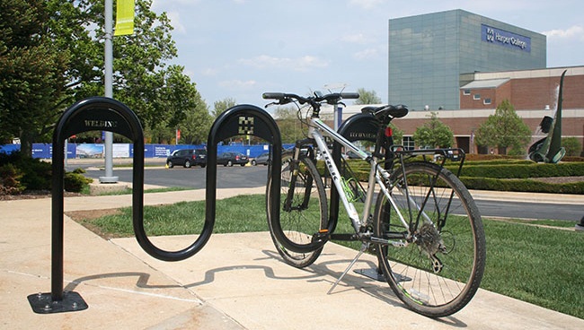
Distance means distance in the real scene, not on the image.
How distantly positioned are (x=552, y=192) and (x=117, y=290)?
76.4ft

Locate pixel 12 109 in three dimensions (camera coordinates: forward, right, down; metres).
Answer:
(12.09, -6.24, -1.23)

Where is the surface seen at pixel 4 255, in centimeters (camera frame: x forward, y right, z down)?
(558, -296, 93)

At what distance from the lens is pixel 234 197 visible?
13438 mm

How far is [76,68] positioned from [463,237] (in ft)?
70.5

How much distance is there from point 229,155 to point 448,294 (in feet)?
142

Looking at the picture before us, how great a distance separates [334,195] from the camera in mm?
5199

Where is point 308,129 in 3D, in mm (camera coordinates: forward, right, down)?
(5316, 163, -348)

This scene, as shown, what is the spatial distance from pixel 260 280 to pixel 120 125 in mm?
1796

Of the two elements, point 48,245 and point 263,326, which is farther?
point 48,245

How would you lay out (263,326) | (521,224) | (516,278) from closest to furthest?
(263,326), (516,278), (521,224)

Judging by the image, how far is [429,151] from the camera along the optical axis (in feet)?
13.0

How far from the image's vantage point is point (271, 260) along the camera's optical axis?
5.70 metres

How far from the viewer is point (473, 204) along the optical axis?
3.64 meters

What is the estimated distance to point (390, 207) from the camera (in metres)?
4.53

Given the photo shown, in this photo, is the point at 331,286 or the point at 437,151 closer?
the point at 437,151

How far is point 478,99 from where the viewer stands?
73.3 meters

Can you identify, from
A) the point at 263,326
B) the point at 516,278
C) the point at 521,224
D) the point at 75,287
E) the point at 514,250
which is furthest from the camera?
the point at 521,224

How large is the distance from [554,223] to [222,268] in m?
9.78

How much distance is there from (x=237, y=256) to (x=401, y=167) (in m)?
2.36

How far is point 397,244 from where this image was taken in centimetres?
418

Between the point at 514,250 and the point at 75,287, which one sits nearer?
the point at 75,287

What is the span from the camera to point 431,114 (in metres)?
63.7
